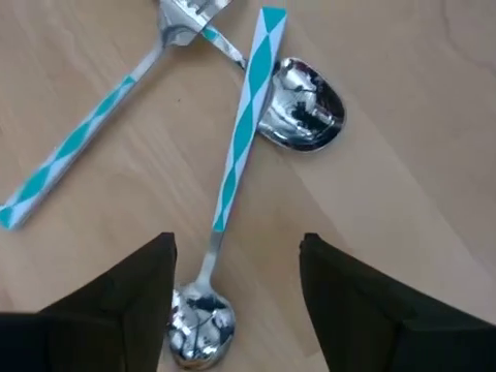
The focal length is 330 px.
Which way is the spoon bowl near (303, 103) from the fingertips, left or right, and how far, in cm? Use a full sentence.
Laterally, the spoon bowl near (303, 103) lies away from the gripper tips by 3.9 cm to the right.
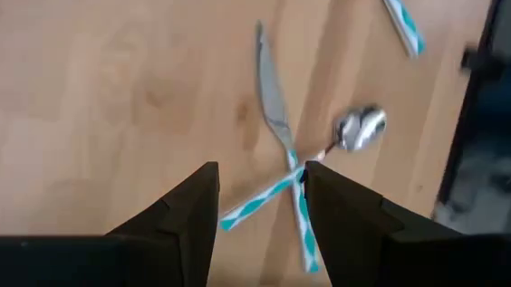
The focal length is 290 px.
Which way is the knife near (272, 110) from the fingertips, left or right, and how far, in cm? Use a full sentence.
Laterally, the knife near (272, 110) lies away from the gripper tips by 2.2 cm to the right.
